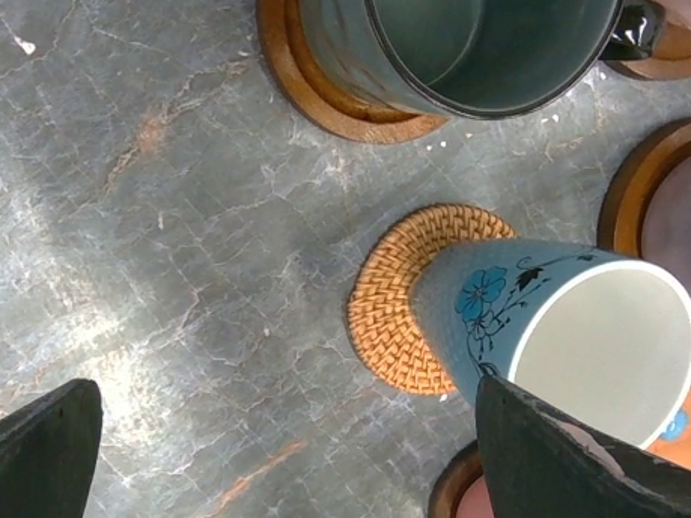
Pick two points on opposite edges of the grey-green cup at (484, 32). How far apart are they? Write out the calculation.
True span ~ 12.6 cm
Opposite edges: (304, 32), (660, 32)
Apparent span = 660 - 304 = 356 px
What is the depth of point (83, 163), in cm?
27.0
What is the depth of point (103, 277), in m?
0.286
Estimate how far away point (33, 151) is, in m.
0.264
